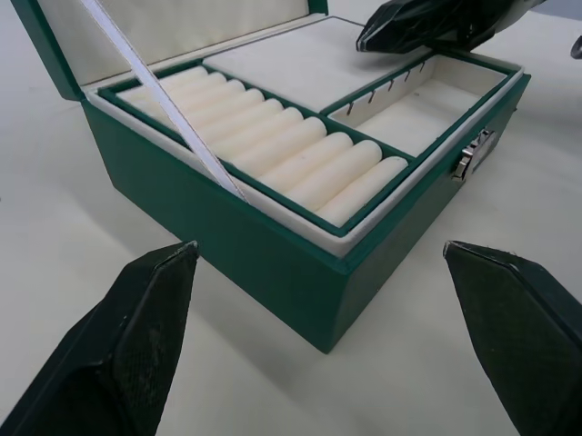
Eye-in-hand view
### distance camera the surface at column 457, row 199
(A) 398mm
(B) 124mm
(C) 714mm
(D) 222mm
D

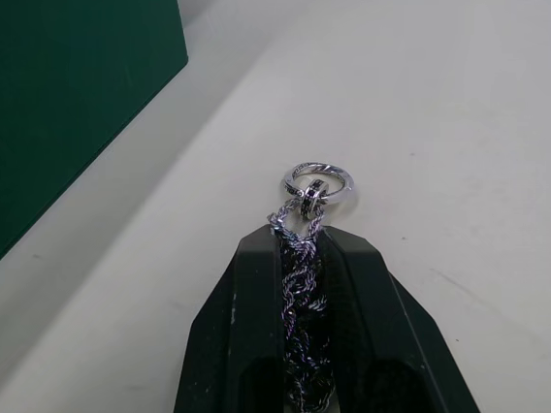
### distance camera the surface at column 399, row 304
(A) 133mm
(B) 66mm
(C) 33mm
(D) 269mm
B

